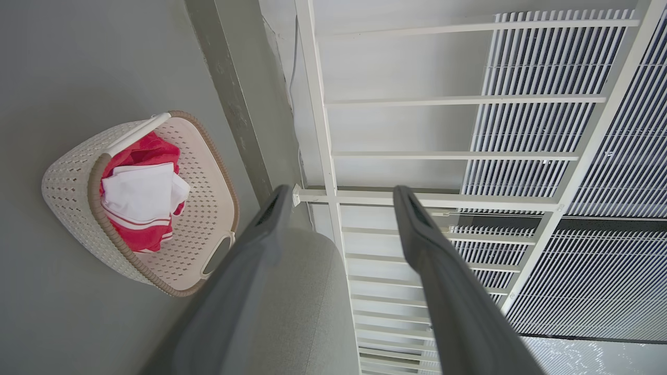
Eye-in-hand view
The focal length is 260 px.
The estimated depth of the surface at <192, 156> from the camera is 49.5 cm.
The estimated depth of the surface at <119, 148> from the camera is 30.8 cm.
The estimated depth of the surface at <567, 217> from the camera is 99.7 cm.
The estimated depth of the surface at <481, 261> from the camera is 116.6 cm.
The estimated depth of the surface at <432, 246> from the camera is 7.4 cm.
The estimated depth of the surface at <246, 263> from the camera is 7.3 cm.
